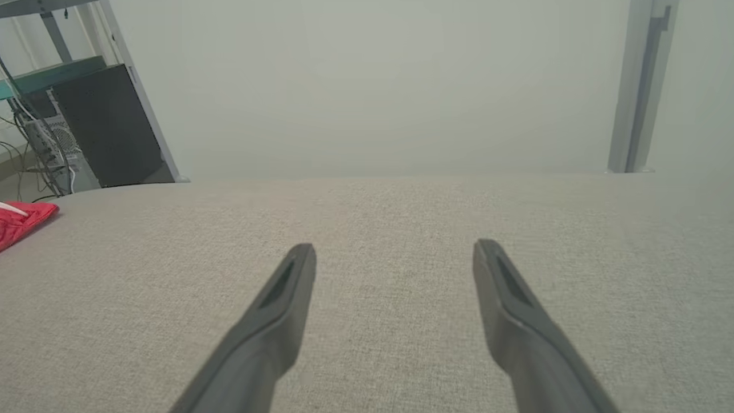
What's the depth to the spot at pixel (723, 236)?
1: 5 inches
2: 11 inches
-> 2
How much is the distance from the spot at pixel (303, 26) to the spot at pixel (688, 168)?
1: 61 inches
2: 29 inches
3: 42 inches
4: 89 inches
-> 2
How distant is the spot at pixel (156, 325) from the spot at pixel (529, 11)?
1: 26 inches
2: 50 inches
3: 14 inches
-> 1
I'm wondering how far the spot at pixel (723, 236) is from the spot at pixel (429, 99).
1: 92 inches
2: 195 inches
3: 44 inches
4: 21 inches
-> 4
